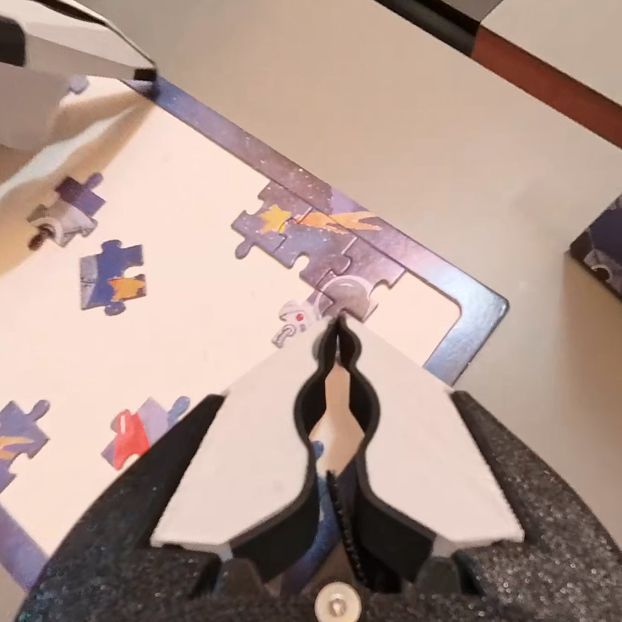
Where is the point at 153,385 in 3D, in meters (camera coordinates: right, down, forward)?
(-0.069, 0.034, 0.176)

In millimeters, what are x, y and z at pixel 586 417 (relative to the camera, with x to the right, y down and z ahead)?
(110, 42, 142)

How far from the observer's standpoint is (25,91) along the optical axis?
194 mm

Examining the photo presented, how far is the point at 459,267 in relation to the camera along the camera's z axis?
17.3cm

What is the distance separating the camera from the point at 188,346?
180 millimetres

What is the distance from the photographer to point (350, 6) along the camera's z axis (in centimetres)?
23.7

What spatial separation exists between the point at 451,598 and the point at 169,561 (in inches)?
1.67

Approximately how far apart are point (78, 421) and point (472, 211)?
20.1cm

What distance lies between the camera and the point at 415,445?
7.6 cm

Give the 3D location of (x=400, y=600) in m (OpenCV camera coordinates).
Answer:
(0.012, 0.039, 0.047)

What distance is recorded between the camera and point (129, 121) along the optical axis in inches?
9.11

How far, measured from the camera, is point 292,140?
211mm

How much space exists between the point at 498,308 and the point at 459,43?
6.19 inches

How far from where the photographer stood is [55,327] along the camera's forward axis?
194mm

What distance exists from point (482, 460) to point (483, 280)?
11.5 centimetres

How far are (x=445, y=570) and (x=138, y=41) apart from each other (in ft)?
0.979

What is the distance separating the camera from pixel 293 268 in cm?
18.7
